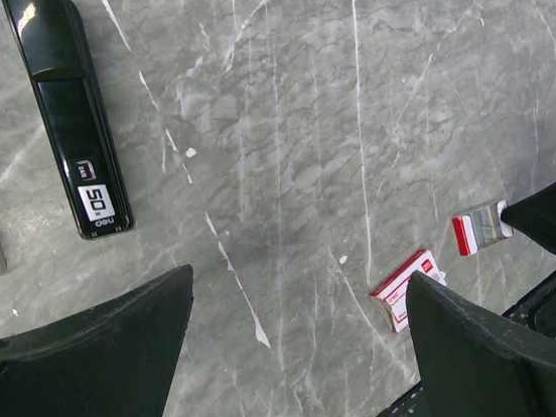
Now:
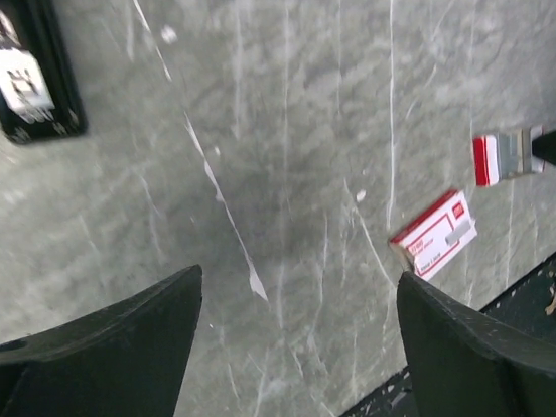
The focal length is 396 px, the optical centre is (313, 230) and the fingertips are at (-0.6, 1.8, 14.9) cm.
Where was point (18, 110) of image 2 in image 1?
[94, 220]
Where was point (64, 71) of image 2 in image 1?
[120, 186]
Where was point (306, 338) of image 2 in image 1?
[304, 379]
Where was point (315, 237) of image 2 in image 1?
[307, 294]
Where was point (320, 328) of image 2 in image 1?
[315, 370]
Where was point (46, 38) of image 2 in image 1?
[111, 167]
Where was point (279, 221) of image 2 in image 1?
[277, 283]
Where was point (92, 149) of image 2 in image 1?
[137, 238]
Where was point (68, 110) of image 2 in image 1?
[124, 215]
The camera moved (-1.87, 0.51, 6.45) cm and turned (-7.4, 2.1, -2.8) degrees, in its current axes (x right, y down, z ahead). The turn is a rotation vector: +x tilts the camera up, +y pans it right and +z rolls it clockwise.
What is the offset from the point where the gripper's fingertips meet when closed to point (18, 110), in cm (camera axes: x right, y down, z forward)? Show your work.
Same point in image 1: (94, 220)
Lens distortion: small
Without the rotation = (94, 220) rotated by (7.4, -2.1, 2.8) degrees = (74, 156)
Disparity in x = 74 − 18 = 56 px
Pixels from centre = 74 − 313 = -239 px
Depth = (focal length × move right − pixels from centre × move ahead) / disparity = (396 × (-1.87) − (-239) × 6.45) / 56 = (-740.52 − (-1541.55)) / 56 = 801.03 / 56 = 14.3 cm
Right of the camera ≈ -10.8 cm
Down from the camera ≈ -4.4 cm
Offset = (right, down, depth) − fingertips = (-10.8, -4.4, 14.3) − (-0.6, 1.8, 14.9) = (-10.2, -6.2, -0.6) cm
Between the fingers? no
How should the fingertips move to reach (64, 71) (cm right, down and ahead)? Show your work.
Same point in image 1: (120, 186)
Lens distortion: small
Without the rotation = (120, 186) rotated by (7.4, -2.1, 2.8) degrees = (100, 122)
Disparity in y = 122 − 71 = 51 px
Pixels from centre = 122 − 230 = -108 px
Depth = (focal length × move down − pixels from centre × move ahead) / disparity = (396 × 0.51 − (-108) × 6.45) / 51 = (201.96 − (-696.6)) / 51 = 898.56 / 51 = 17.6 cm
Right of the camera ≈ -11.2 cm
Down from the camera ≈ -7.2 cm
Offset = (right, down, depth) − fingertips = (-11.2, -7.2, 17.6) − (-0.6, 1.8, 14.9) = (-10.6, -9.0, 2.7) cm
Between the fingers? no
